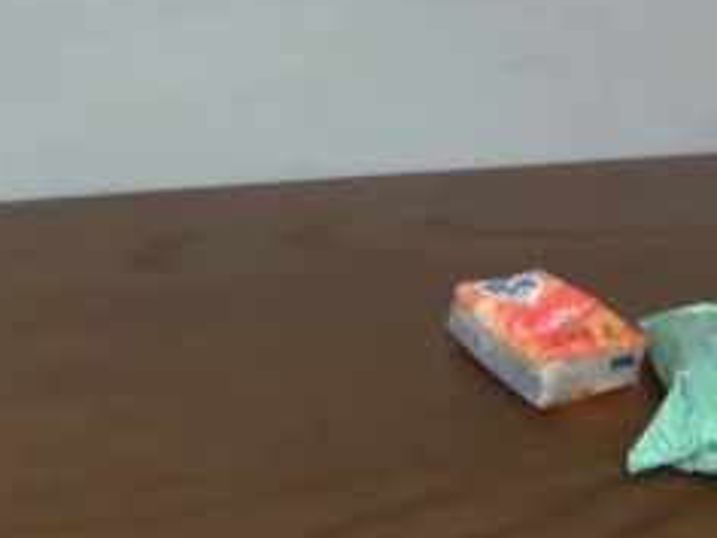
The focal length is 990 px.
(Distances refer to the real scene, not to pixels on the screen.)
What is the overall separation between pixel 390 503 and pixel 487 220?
259 mm

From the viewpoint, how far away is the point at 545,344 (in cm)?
42.3

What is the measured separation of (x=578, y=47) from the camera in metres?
0.633

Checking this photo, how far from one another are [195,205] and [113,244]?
0.069 meters

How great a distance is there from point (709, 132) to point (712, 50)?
0.183ft

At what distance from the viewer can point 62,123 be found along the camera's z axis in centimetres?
57.1

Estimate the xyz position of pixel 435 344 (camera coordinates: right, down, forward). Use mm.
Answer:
(35, 36, 466)

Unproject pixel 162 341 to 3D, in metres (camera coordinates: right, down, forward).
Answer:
(-0.093, 0.035, 0.461)

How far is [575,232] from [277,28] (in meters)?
0.207

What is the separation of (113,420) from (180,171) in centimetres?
23.4

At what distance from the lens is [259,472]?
380 millimetres

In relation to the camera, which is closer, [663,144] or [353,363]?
[353,363]

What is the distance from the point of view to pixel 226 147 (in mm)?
605

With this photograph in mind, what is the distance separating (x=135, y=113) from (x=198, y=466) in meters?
0.269

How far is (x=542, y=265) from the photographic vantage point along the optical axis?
54.0cm

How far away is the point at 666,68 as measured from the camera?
654 millimetres

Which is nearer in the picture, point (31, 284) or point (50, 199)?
point (31, 284)

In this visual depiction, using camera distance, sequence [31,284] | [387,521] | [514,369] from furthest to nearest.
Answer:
1. [31,284]
2. [514,369]
3. [387,521]

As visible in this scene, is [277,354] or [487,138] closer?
[277,354]

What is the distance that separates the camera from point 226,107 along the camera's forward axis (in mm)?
593

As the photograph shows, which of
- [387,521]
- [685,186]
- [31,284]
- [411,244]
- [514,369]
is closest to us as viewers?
[387,521]

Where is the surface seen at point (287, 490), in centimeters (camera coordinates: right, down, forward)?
(-2.8, 8.5, 37.1)

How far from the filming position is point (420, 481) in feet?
1.243
